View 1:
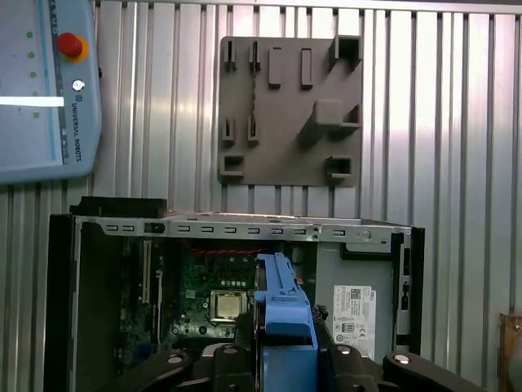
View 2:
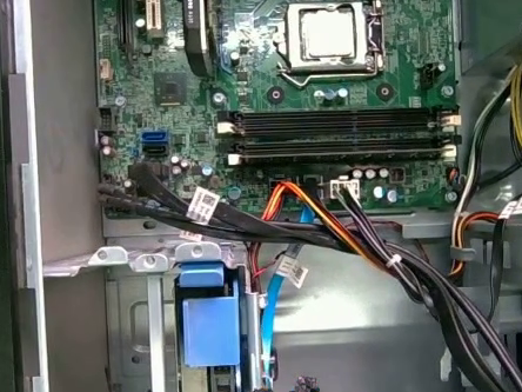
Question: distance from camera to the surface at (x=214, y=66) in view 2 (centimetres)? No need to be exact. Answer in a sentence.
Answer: The surface at (x=214, y=66) in view 2 lies at roughly 30 cm from the camera.

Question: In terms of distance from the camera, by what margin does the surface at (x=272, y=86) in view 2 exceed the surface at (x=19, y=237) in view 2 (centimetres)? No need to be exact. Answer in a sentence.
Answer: With the surface at (x=19, y=237) in view 2 set to zero depth, the surface at (x=272, y=86) in view 2 sits at 16 cm.

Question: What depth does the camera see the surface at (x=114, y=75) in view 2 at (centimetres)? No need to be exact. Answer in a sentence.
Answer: The z-distance from the camera to the surface at (x=114, y=75) in view 2 is 32 cm.

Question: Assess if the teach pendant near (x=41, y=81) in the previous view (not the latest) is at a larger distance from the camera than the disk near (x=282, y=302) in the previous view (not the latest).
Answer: Yep

